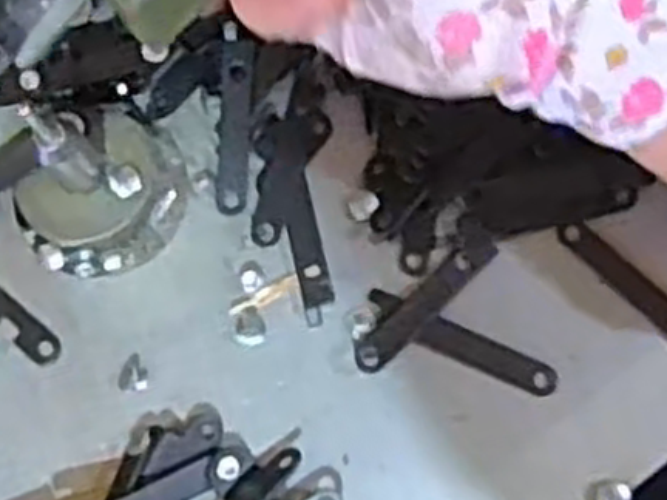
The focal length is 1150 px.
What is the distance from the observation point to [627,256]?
0.320 m

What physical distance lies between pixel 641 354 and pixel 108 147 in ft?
0.508

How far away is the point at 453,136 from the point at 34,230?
0.389 feet

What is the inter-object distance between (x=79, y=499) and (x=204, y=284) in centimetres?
6.5

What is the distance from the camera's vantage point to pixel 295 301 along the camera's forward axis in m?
0.317

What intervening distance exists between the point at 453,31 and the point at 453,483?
126 millimetres

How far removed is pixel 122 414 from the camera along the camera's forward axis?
1.032 feet

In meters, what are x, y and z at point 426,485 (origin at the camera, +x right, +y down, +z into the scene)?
(0.024, 0.061, 0.311)

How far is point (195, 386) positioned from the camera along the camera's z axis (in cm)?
31.5

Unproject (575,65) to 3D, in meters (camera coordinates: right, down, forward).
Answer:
(0.053, -0.040, 0.250)

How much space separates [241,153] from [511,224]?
0.078 metres

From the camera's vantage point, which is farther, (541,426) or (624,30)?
(541,426)

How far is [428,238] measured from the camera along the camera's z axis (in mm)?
320

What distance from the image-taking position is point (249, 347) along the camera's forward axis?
316 millimetres

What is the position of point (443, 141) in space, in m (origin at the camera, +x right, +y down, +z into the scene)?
(0.031, -0.030, 0.317)

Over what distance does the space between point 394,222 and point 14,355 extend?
11.0 centimetres

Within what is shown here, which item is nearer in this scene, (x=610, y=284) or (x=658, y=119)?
(x=658, y=119)

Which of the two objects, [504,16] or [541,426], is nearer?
[504,16]

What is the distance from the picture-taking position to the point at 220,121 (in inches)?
12.75

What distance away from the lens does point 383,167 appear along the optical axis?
318 millimetres

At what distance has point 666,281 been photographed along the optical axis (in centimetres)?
31.8
